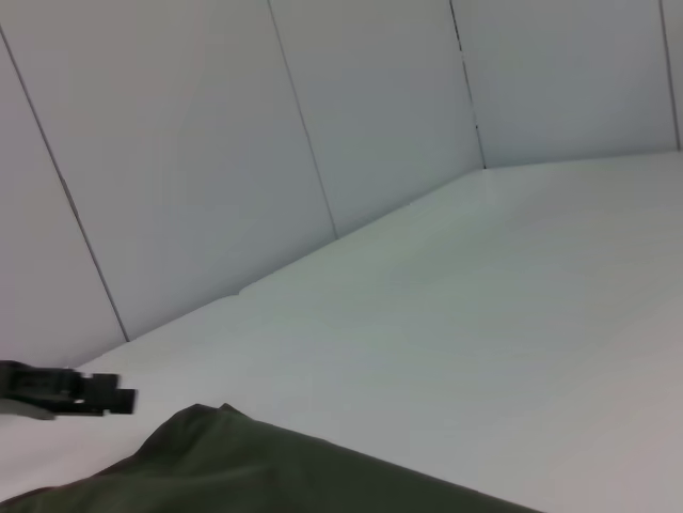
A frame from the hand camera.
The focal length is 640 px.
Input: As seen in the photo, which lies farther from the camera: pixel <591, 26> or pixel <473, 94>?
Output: pixel <473, 94>
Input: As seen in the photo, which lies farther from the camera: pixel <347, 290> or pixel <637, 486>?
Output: pixel <347, 290>
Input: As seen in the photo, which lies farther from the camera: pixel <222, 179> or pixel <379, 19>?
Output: pixel <379, 19>
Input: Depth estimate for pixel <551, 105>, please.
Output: roughly 43.5 in
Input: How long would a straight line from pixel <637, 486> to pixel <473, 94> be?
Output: roughly 38.6 in
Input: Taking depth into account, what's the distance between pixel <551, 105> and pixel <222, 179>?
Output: roughly 22.4 in
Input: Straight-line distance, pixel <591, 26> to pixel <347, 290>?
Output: roughly 22.4 in
